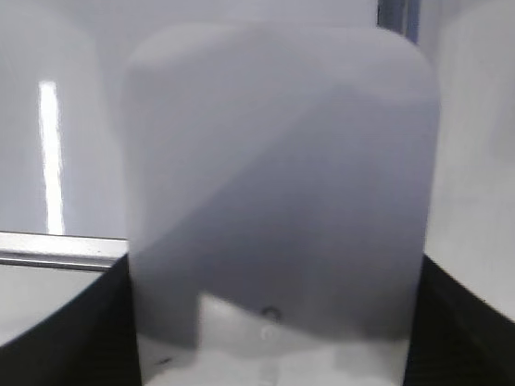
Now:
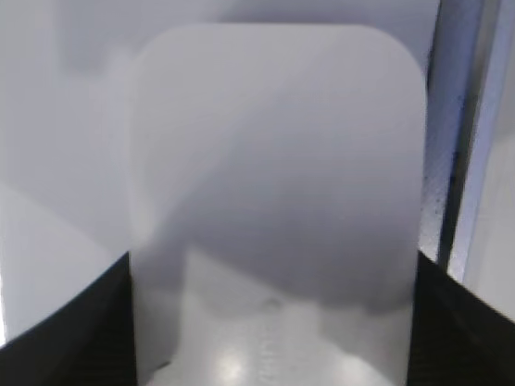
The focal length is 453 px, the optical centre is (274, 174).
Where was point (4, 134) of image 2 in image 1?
out of view
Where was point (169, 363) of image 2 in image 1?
moved
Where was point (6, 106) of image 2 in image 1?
out of view
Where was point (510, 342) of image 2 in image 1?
on the gripper
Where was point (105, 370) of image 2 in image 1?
on the gripper
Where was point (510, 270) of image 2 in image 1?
out of view
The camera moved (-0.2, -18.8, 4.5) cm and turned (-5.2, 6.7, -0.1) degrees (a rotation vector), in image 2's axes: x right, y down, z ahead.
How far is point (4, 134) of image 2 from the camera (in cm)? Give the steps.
Same point in image 1: out of view, so can't triangulate
Depth: about 13.2 cm
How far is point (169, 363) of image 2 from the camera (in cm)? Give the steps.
Same point in image 1: it moved, so can't triangulate
Depth: about 9.9 cm
